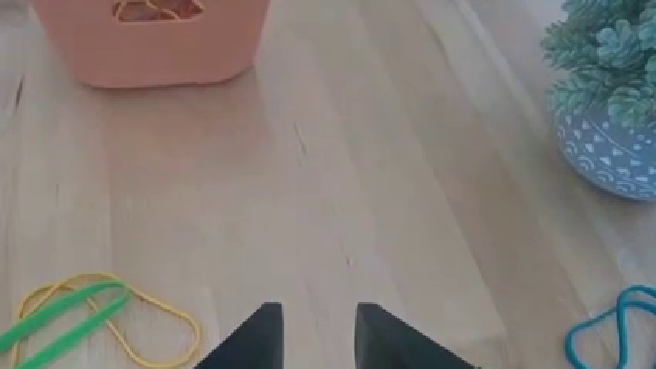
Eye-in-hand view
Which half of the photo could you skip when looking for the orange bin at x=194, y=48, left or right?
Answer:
right
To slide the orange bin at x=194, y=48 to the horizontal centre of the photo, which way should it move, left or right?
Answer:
right
